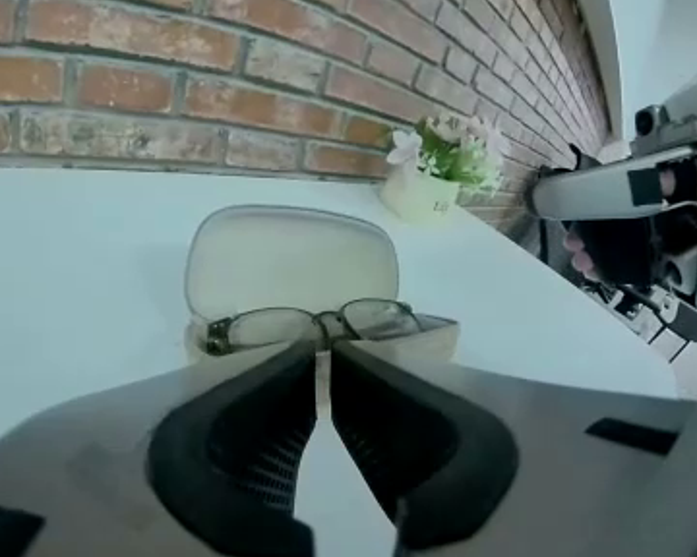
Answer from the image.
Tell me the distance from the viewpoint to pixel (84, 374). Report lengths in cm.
~12.9 centimetres
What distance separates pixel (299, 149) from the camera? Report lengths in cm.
~39.4 centimetres
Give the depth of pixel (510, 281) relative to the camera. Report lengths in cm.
~41.2 centimetres
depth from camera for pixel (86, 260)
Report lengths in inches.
~6.9 inches
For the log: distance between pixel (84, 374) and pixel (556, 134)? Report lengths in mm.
~1510 millimetres
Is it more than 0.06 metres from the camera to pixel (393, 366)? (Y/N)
Y
